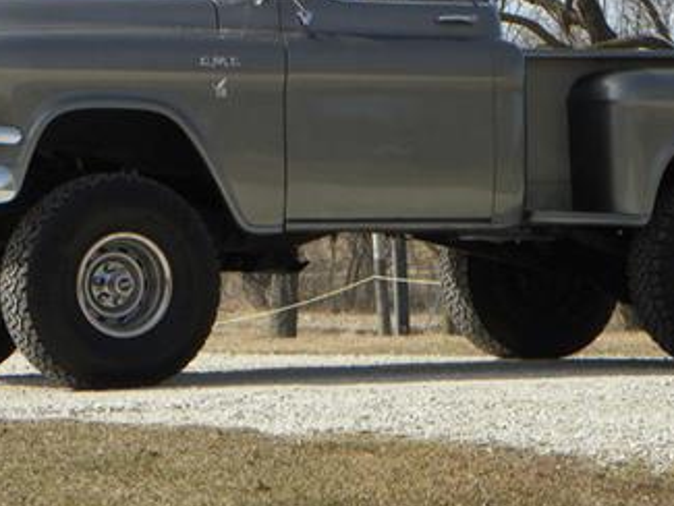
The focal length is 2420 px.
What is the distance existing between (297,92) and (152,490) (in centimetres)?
391

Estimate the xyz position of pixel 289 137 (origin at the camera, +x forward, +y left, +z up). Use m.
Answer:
(11.92, 0.24, 0.57)

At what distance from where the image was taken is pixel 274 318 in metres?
30.5

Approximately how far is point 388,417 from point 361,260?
31.0 metres

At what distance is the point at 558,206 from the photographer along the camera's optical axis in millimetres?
12874

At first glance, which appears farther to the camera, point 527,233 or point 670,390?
point 527,233

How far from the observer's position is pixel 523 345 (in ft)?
47.9

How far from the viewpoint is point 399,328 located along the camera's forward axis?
29.2m

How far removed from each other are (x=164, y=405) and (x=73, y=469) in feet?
6.16

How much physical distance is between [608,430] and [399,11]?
10.6 ft

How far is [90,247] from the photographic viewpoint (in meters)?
11.5

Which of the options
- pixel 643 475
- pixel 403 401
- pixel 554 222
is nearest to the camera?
pixel 643 475

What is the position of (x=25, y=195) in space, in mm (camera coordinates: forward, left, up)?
(11930, 1532, 281)

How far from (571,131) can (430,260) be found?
3660cm

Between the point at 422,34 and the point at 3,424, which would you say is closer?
the point at 3,424

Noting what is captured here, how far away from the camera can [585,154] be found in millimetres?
12824

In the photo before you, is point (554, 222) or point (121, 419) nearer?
point (121, 419)

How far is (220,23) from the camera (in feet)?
38.5

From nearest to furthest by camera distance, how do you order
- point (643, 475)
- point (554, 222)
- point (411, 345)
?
point (643, 475) → point (554, 222) → point (411, 345)

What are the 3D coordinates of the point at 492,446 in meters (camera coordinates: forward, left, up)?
(9.30, -0.60, -0.74)

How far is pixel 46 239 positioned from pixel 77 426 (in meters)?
1.71

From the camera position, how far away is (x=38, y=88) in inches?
444

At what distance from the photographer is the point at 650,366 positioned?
536 inches
